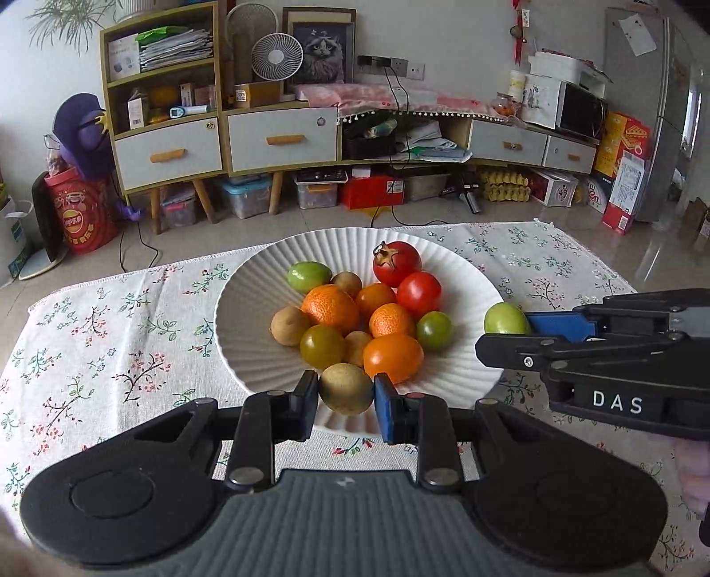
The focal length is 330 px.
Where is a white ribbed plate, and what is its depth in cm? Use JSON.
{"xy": [257, 319], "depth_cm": 22.8}
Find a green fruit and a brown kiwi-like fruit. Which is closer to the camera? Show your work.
Green fruit: pixel (504, 319), depth ~ 16.5 cm
Brown kiwi-like fruit: pixel (346, 388), depth ~ 13.6 cm
Depths: 13.6 < 16.5
Answer: brown kiwi-like fruit
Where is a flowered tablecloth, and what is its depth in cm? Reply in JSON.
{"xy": [111, 337], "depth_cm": 24.5}
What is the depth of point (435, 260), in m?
0.282
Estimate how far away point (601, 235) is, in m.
1.275
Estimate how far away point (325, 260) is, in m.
0.289
